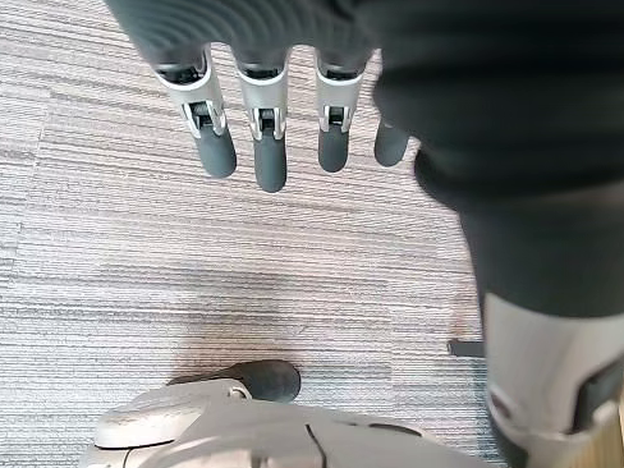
Of the surface at <537, 423> and the surface at <469, 448>, the more remote from the camera is the surface at <469, 448>.
The additional distance from the camera to the surface at <187, 243>, beyond the surface at <243, 64>, is 438 mm.
From the viewpoint of this photo, the surface at <477, 399> is 596 mm away.
The range from the camera to the surface at <41, 427> is 460 mm.
In camera coordinates, the surface at <389, 264> has a depth of 613 mm.
A string stretched from the surface at <469, 448> to the surface at <187, 243> would measure 513 mm.
Straight-line distance, the surface at <243, 64> to the surface at <389, 264>: 532 mm.
